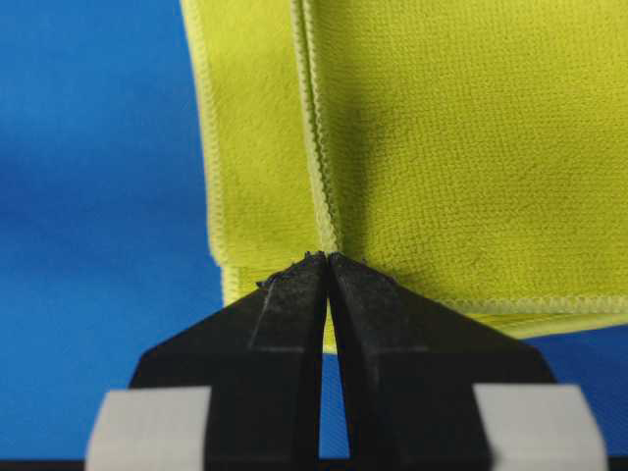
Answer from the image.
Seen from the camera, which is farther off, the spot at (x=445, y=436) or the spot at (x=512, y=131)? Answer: The spot at (x=512, y=131).
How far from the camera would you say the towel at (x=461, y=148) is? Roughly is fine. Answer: 17 centimeters.
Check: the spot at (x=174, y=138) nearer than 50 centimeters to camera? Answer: Yes.
